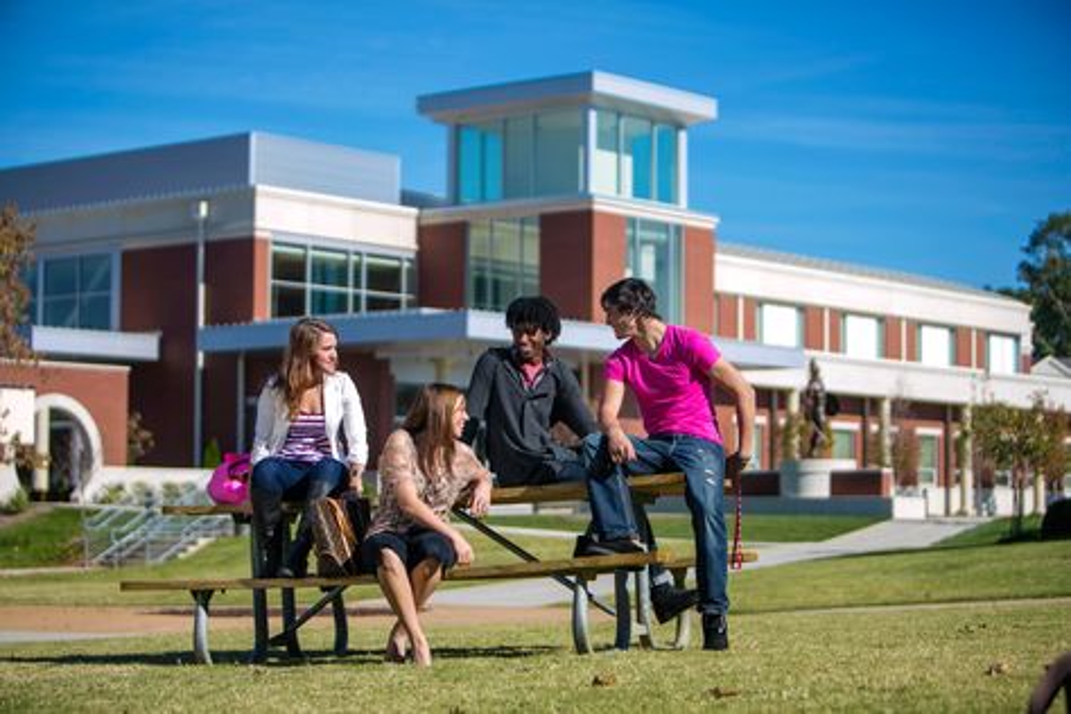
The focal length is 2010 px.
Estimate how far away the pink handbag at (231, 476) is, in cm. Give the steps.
Opposite edges: (228, 453), (228, 505)
True span ≈ 36.1 cm
Apparent span = 505 - 453 = 52 px
Distance = focal length * true span / apparent span = 2010 * 36.1 / 52 = 1395.4 cm
